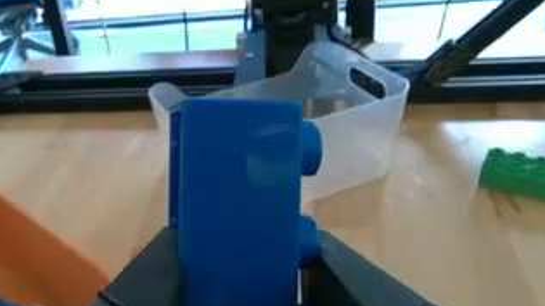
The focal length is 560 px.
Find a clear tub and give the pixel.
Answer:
(348,128)

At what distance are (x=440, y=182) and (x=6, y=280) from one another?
0.370m

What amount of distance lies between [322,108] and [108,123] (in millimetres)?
242

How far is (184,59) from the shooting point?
2.369 feet

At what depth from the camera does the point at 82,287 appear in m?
0.339

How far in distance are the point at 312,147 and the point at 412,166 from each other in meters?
0.451

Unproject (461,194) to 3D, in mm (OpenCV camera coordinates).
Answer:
(156, 35, 494)

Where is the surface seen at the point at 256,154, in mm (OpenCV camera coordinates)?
(-3, 0, 88)

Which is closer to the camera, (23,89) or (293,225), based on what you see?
(293,225)

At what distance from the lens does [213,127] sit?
0.287ft

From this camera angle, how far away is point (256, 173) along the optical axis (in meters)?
0.088

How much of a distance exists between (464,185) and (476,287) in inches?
4.74

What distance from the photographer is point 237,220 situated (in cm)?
8.8

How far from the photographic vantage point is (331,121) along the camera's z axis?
449 millimetres

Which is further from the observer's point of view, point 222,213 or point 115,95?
point 115,95

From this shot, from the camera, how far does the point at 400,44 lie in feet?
2.386

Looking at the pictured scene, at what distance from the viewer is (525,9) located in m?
0.573

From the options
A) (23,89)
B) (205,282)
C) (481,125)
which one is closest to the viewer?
(205,282)
